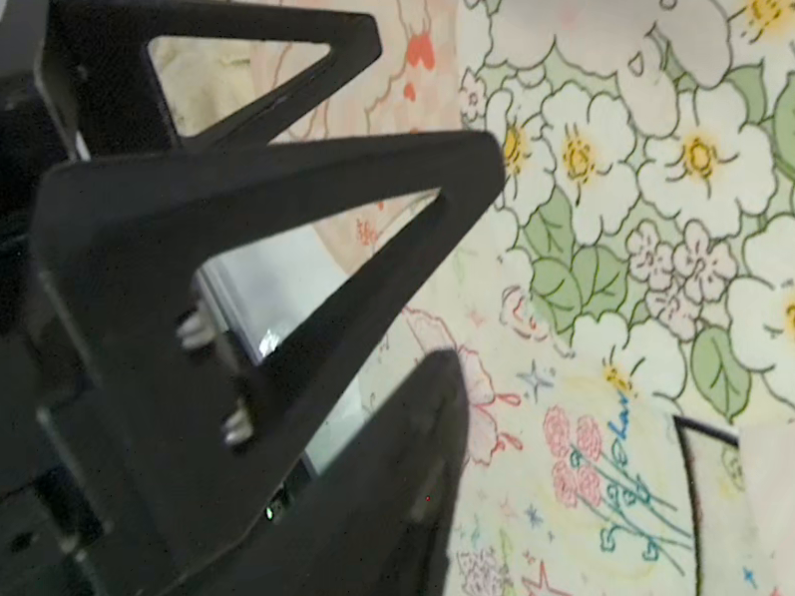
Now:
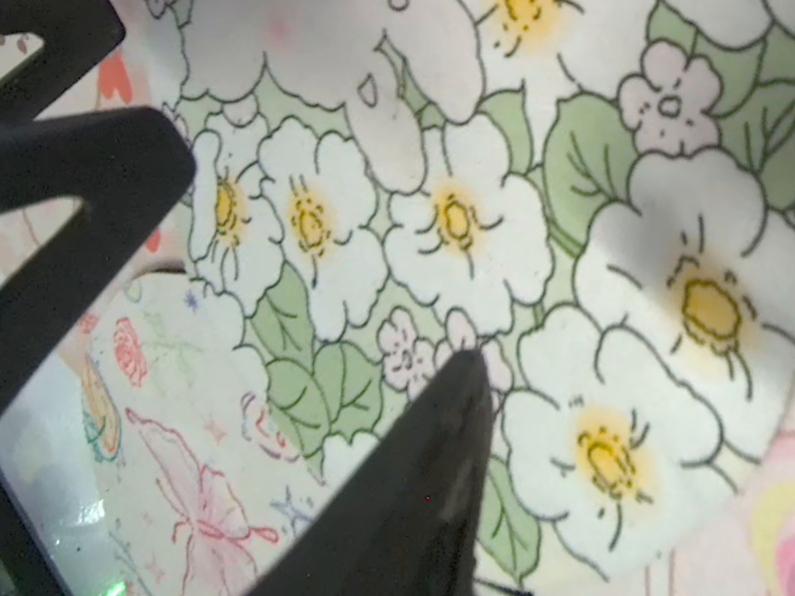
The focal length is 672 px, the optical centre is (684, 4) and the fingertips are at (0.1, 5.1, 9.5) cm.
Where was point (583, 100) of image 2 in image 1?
out of view
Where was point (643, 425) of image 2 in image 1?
out of view
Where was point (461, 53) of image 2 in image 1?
[714, 39]
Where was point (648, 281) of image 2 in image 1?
out of view
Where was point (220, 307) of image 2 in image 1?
[499, 220]
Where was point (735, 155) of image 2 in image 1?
out of view
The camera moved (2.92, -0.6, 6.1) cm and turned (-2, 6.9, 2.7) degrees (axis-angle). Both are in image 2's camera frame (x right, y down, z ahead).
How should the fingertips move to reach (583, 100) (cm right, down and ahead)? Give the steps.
In image 1: out of view, so can't triangulate
Depth by eye ≈ 11.9 cm
Right of the camera = (x - centre x) * depth / focal length = (583 - 684) * 11.9 / 672 = -1.8 cm
Down from the camera = (y - centre y) * depth / focal length = (100 - 4) * 11.9 / 672 = 1.7 cm
From the fingertips = (right, down, depth) - fingertips = (-1.8, 1.7, 11.9) - (0.1, 5.1, 9.5) = (-1.9, -3.4, 2.4) cm
Would closing now pinch that exact spot? no
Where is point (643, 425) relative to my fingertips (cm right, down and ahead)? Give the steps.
In image 1: out of view, so can't triangulate
Depth by eye ≈ 12.3 cm
Right of the camera ≈ -0.8 cm
Down from the camera ≈ 7.2 cm
From the fingertips = (right, down, depth) - fingertips = (-0.8, 7.2, 12.3) - (0.1, 5.1, 9.5) = (-0.9, 2.1, 2.8) cm
Would closing now pinch that exact spot? no
